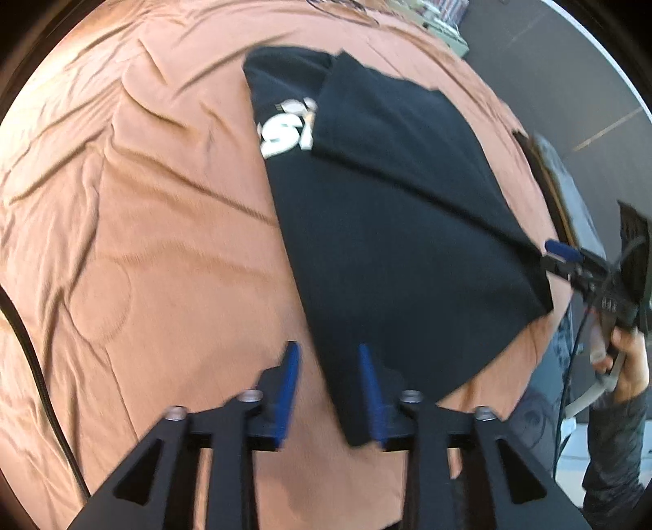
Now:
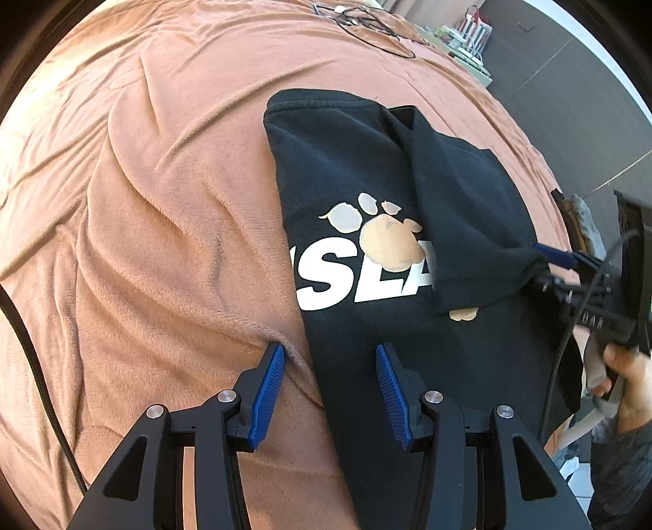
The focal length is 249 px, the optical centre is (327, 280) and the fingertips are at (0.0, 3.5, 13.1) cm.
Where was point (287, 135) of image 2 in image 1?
[259, 72]
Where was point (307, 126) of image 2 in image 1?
[273, 66]
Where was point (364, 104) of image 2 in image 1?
[315, 52]
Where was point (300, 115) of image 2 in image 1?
[267, 60]
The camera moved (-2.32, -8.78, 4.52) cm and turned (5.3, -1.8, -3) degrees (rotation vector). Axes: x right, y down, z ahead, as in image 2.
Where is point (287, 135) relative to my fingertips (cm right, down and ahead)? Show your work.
Same point in image 1: (259, 72)
Lens distortion: too large to triangulate
Depth ≈ 14.0 cm
Right of the camera ≈ -2.5 cm
Down from the camera ≈ -9.4 cm
Offset = (right, down, depth) − fingertips = (-2.5, -9.4, 14.0) − (0.0, 3.5, 13.1) = (-2.5, -12.9, 0.9) cm
Between the fingers? no
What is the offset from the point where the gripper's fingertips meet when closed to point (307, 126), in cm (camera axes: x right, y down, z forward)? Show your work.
Same point in image 1: (273, 66)
Lens distortion: too large to triangulate
Depth ≈ 14.5 cm
Right of the camera ≈ -1.3 cm
Down from the camera ≈ -10.4 cm
Offset = (right, down, depth) − fingertips = (-1.3, -10.4, 14.5) − (0.0, 3.5, 13.1) = (-1.3, -13.9, 1.4) cm
Between the fingers? no
